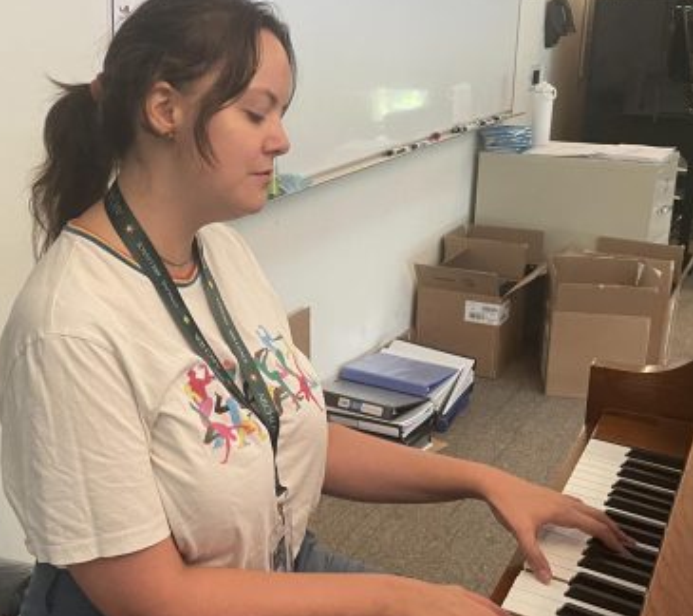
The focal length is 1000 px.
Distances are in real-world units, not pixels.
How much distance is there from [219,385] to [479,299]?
248 cm

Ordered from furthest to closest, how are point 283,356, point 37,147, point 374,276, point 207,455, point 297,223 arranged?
point 374,276, point 297,223, point 37,147, point 283,356, point 207,455

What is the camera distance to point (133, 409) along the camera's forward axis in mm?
952

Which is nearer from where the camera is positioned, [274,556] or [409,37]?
[274,556]

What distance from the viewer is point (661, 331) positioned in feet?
10.9

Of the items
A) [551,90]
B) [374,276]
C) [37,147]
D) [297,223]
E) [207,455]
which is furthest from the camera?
[551,90]

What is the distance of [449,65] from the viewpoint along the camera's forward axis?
3.44 m

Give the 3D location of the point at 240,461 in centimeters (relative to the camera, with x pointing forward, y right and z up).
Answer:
(103, -11, -16)

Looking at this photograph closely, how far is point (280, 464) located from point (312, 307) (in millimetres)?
1768

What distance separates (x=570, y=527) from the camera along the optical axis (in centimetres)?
121

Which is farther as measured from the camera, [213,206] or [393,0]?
[393,0]

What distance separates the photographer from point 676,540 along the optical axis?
3.40ft

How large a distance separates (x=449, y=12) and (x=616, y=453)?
227 cm

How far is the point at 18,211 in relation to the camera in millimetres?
1689

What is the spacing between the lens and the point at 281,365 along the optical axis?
1.18 meters

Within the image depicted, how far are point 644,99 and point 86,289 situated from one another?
14.0ft

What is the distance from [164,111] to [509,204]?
10.2ft

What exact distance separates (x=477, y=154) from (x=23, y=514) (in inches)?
130

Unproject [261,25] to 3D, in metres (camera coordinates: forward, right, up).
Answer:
(1.06, -0.09, 0.30)

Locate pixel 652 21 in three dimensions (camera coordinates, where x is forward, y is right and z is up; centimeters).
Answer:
(478, 144, 135)

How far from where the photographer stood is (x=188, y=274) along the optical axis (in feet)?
3.63

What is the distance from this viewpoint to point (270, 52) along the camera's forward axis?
1056 millimetres

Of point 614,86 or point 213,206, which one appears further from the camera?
point 614,86
